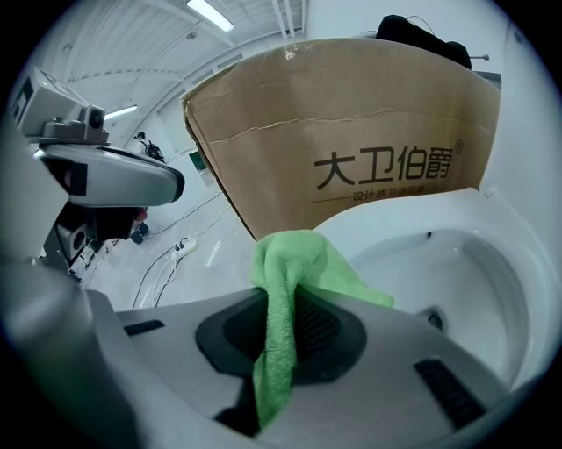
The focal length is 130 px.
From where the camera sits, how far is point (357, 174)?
0.799 feet

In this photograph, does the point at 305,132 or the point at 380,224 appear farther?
the point at 305,132

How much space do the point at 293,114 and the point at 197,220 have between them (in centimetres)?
126.2

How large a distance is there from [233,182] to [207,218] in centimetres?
97.3

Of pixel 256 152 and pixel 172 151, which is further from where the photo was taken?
pixel 172 151

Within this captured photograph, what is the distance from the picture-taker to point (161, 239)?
107.7 cm

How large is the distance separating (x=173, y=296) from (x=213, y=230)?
1.743 feet

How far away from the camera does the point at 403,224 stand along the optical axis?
0.448 ft

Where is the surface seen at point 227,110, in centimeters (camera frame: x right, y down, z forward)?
(-10.0, -19.6, 18.4)

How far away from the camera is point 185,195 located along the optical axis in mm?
1372

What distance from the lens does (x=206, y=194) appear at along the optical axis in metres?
1.502

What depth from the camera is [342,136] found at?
0.202 meters

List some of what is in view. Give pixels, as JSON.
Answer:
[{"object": "cloth", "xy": [286, 298]}]

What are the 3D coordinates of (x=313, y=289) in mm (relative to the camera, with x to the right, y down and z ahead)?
(22, 52, 92)

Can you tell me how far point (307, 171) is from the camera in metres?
0.256

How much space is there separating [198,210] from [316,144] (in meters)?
1.441

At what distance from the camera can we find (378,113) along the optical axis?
16.1 cm

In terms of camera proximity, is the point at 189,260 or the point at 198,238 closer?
the point at 189,260
